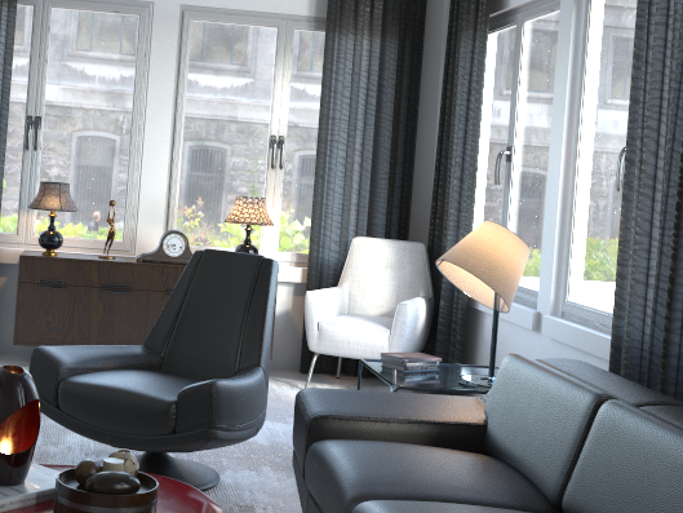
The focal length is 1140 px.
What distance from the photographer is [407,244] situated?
6509 millimetres

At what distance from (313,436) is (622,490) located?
3.59ft

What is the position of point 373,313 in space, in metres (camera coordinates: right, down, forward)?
(0.18, 0.32, 6.55)

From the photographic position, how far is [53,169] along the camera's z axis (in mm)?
6475

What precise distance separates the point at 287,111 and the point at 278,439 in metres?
2.38

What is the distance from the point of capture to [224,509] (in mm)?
3887

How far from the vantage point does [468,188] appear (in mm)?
6059

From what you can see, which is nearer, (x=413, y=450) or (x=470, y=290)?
(x=413, y=450)

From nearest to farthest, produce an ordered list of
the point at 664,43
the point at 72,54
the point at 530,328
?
the point at 664,43, the point at 530,328, the point at 72,54

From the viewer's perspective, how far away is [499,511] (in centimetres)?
290

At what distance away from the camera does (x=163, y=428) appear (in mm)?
3810

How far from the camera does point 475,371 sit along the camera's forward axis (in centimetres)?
471

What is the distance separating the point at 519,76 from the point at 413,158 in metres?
1.11

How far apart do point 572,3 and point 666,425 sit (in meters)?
2.82

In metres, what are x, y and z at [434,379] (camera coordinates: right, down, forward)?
(0.35, 0.46, 4.43)

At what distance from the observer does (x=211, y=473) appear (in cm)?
421

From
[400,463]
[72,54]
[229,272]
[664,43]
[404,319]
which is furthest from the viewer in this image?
[72,54]

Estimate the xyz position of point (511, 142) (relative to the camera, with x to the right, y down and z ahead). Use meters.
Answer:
(0.86, -0.58, 5.88)

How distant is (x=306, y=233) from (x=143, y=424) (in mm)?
3075

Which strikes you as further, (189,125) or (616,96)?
(189,125)

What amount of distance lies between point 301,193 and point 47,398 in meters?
2.98

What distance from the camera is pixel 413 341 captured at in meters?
6.14
